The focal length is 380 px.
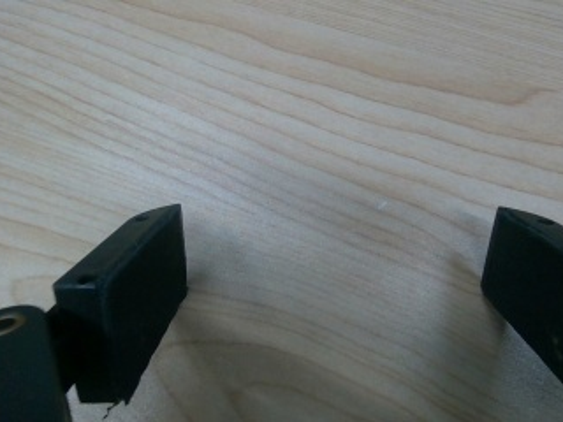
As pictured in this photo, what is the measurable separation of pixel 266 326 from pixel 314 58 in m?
0.098

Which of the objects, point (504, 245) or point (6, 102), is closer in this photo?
point (504, 245)

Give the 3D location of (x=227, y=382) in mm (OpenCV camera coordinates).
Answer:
(-13, 41, 91)

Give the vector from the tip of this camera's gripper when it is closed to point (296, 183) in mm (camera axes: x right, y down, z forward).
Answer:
(-9, -15, 5)

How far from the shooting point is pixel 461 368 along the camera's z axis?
9.0 centimetres

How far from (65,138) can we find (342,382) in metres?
0.114

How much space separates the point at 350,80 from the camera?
0.136 m

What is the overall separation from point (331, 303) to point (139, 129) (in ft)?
0.278

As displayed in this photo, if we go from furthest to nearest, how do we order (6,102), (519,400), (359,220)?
(6,102) → (359,220) → (519,400)

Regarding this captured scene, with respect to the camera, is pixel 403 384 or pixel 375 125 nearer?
pixel 403 384

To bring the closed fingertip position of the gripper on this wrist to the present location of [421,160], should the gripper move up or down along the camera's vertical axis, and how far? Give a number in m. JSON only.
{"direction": "up", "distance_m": 0.022}

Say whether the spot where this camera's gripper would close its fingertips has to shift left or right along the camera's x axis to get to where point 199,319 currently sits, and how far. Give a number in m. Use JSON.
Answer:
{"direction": "left", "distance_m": 0.034}

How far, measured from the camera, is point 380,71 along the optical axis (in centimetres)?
13.8

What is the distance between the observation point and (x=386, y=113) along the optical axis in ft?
0.421

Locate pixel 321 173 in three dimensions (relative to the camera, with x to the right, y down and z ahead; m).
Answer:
(0.012, -0.012, 0.118)

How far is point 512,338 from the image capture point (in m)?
0.093

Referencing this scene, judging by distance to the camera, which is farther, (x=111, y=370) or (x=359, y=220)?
(x=359, y=220)

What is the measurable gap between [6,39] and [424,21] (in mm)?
165

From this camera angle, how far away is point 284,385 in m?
0.090

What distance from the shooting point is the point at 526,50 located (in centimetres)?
14.0

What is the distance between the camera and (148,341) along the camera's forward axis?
74 millimetres

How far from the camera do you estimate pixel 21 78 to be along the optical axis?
14.3cm

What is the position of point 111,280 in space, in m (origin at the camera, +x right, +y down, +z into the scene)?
(-0.027, 0.011, 0.062)

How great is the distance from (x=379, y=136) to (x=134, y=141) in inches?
3.15

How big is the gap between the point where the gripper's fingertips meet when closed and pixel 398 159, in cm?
3.4

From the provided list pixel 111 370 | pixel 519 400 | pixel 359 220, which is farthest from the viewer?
pixel 359 220
